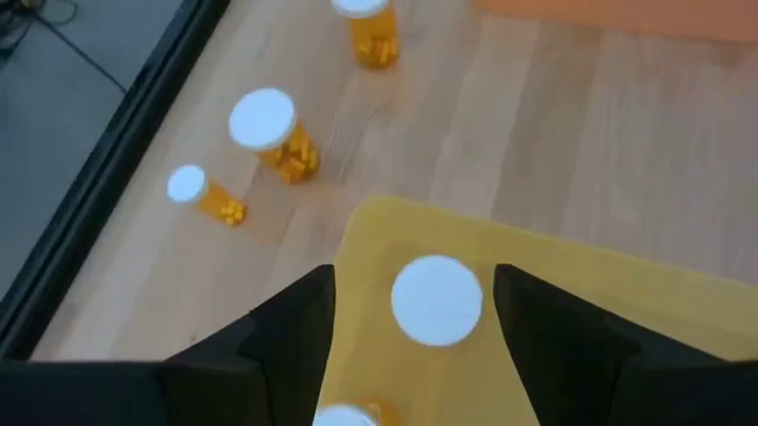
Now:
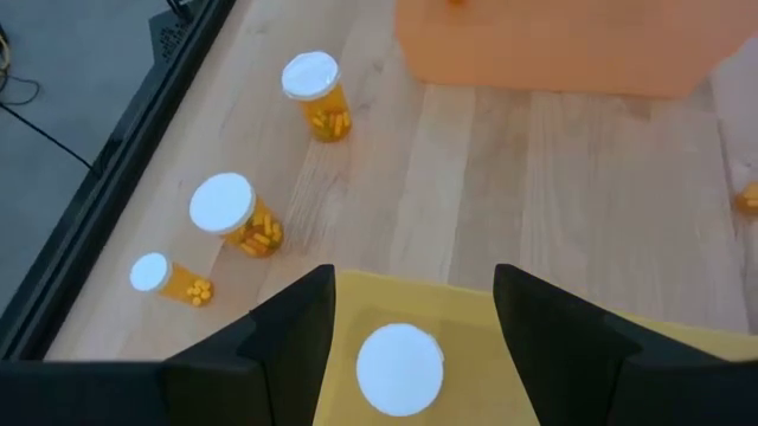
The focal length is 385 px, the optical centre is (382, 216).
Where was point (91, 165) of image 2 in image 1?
[127, 90]
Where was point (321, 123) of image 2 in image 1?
[367, 49]
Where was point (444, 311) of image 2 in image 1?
[481, 254]
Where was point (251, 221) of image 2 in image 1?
[288, 146]
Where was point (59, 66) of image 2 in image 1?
out of view
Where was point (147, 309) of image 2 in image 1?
[181, 225]
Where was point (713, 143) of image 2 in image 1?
out of view
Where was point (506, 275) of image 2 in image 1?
on the gripper
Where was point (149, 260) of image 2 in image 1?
[187, 173]
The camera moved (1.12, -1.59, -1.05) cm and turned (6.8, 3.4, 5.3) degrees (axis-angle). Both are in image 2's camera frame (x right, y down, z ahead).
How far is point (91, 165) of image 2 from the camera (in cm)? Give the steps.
Match in image 1: (127, 90)
Lens distortion: small
Corrected for the turn = (127, 90) rotated by (-6.8, -3.4, -5.3) degrees = (92, 160)
Shift in y = 160 - 165 = -5 px, too small to triangulate
Depth ≈ 155.7 cm
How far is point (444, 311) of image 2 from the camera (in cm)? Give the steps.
Match in image 1: (481, 254)
Lens distortion: small
Corrected for the turn = (481, 254) rotated by (-6.8, -3.4, -5.3) degrees = (464, 292)
Shift in x = 464 - 444 = 20 px
Pixels from centre = 464 - 382 = 82 px
Depth = (focal length * move right - pixels from centre * move ahead) / shift = (385 * 1.12 - 82 * (-1.05)) / 20 = (431.2 - (-86.1)) / 20 = 517.3 / 20 = 25.9 cm
